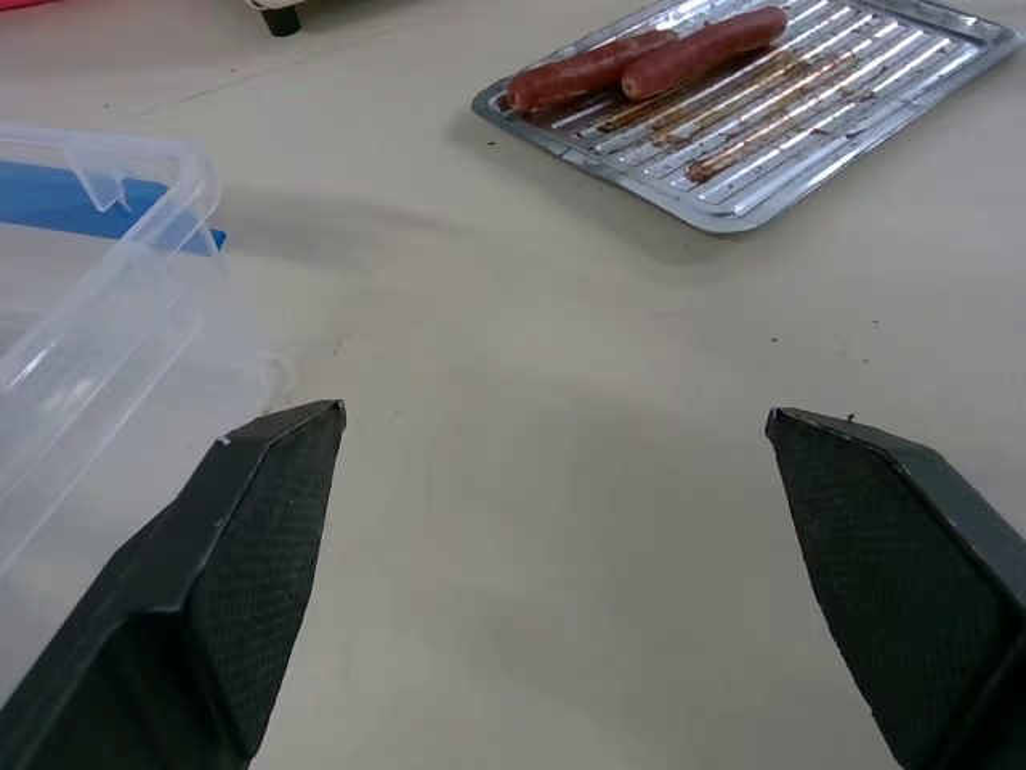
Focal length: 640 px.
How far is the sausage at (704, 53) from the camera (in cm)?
27.4
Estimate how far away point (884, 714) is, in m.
0.07
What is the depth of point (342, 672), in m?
0.13
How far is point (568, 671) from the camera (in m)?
0.13
